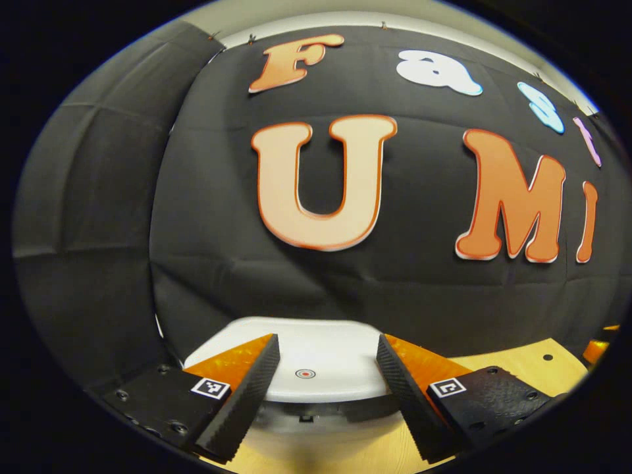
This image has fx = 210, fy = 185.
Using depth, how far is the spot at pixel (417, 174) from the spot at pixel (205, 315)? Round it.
~0.71 metres

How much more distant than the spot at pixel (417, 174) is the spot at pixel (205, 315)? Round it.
~0.16 metres

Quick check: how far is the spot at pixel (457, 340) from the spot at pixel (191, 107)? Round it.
~1.16 metres

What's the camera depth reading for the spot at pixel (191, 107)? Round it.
~0.48 metres

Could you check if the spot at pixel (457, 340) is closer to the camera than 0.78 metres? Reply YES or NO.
YES

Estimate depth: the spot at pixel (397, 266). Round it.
~0.42 metres

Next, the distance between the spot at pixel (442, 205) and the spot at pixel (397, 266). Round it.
~0.18 metres

